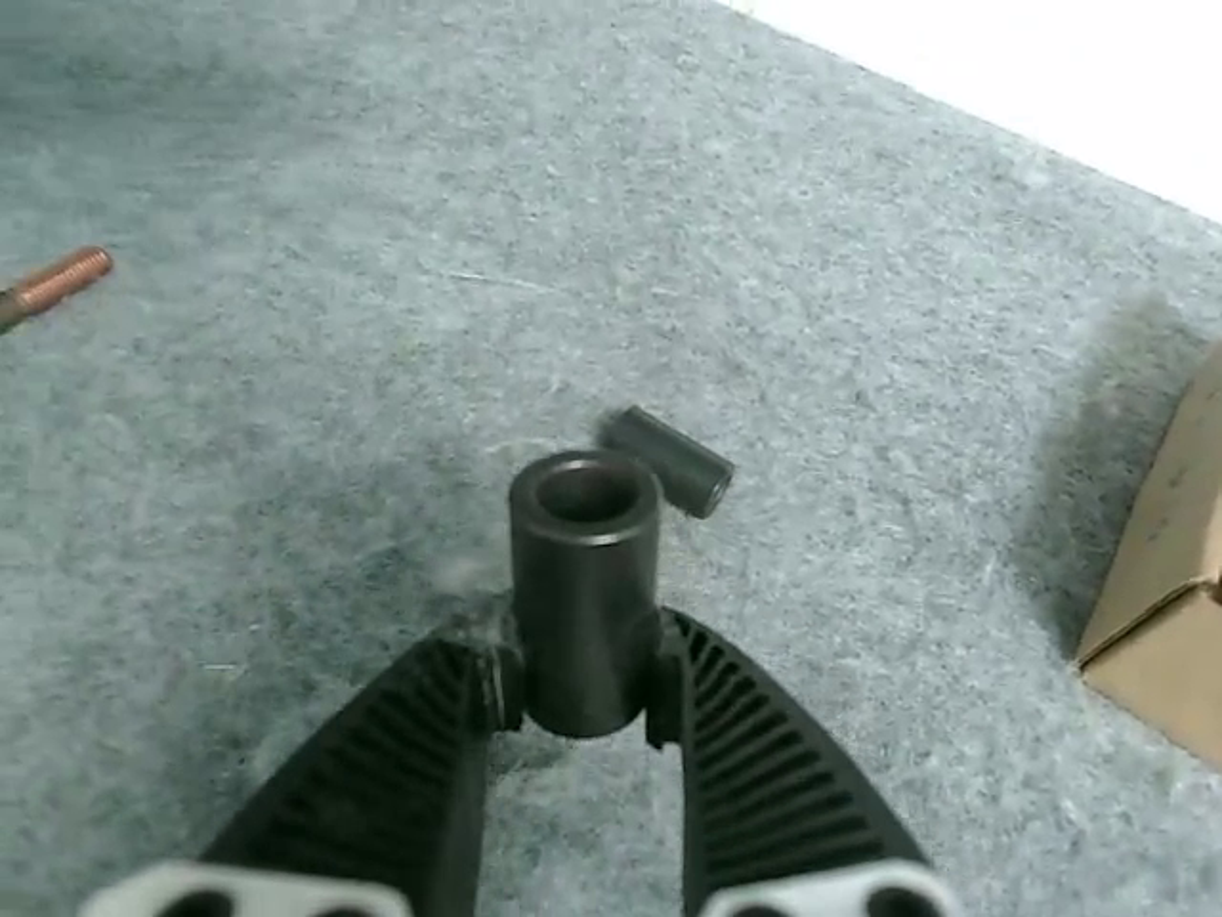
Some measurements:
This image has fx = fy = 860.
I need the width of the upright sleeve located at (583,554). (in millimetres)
17 mm

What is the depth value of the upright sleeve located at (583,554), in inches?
3.7 in

